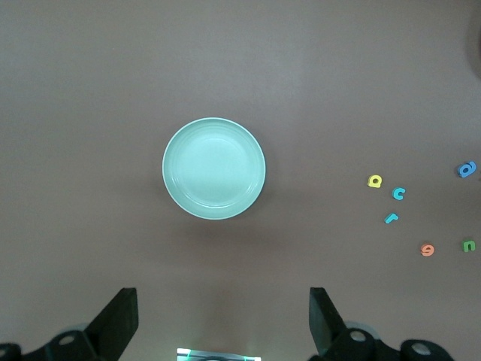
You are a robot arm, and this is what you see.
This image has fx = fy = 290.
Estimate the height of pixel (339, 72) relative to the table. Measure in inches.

0.0

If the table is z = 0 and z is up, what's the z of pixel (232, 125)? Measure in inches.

0.8

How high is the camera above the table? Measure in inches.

22.7

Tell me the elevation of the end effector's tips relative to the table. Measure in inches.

16.9

